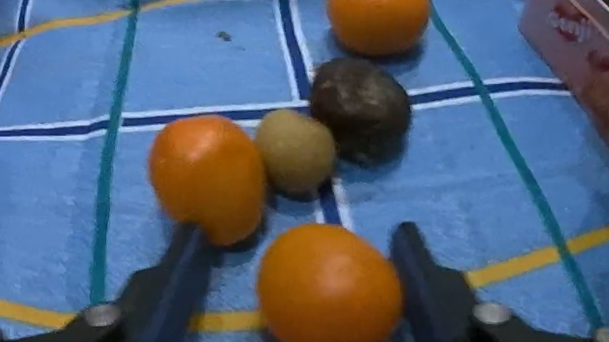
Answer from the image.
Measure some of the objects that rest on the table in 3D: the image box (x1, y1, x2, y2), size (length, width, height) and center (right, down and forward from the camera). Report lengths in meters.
1. small tan round fruit: [255, 109, 336, 196], [0.024, 0.022, 0.020], [-0.003, -0.004, 0.140] m
2. dark brown round fruit: [310, 57, 411, 164], [0.034, 0.030, 0.024], [0.019, -0.019, 0.148] m

